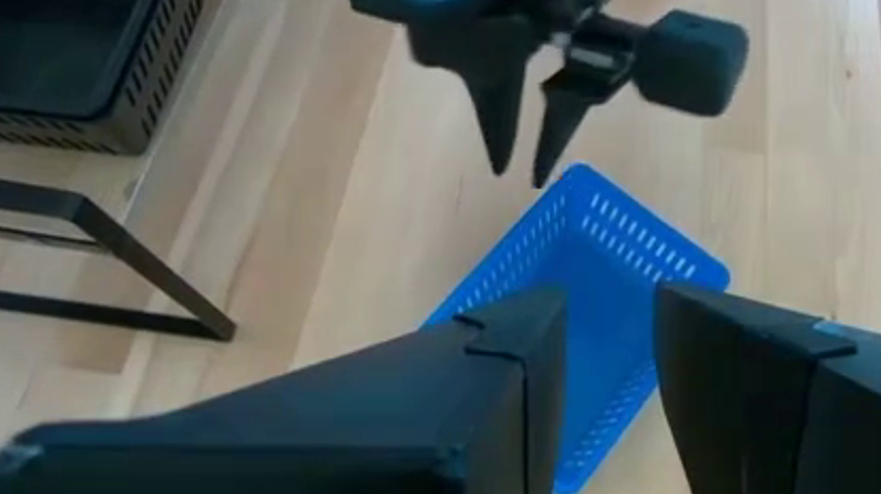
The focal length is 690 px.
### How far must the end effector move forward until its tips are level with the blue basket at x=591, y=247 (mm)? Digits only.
322

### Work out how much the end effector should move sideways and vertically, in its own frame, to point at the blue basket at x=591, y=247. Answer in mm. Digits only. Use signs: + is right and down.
[21, 126]

